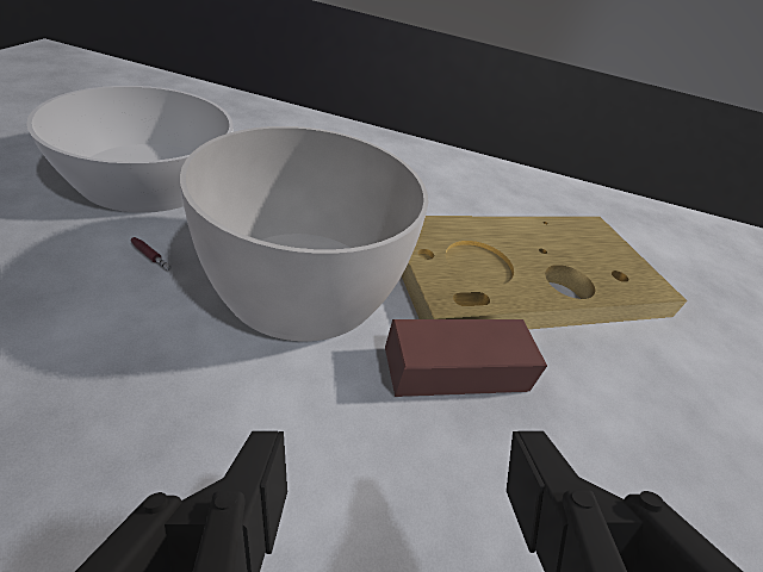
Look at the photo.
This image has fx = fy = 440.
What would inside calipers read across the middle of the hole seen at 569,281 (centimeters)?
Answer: roughly 3.9 centimetres
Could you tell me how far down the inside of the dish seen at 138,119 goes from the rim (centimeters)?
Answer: roughly 4.6 centimetres
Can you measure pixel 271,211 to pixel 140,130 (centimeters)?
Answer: roughly 17.7 centimetres
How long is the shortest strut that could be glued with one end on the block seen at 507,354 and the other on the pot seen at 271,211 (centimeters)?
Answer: roughly 1.3 centimetres
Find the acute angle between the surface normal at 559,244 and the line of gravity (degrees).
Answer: roughly 0 degrees
